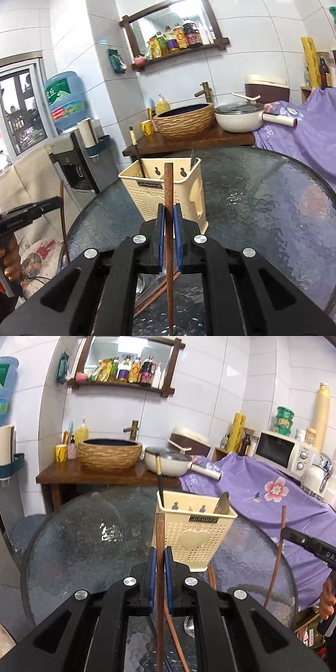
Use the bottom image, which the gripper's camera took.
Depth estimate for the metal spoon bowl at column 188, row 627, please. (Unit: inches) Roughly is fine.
It's 8 inches away.
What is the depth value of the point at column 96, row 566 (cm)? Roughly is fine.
29 centimetres from the camera.
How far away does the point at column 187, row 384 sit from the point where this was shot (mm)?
The depth is 996 millimetres.
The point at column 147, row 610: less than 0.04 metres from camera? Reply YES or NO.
NO
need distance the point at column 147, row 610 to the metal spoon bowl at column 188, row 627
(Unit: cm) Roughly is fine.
Looks like 21 centimetres.
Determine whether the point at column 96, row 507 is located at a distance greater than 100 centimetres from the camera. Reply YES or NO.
NO
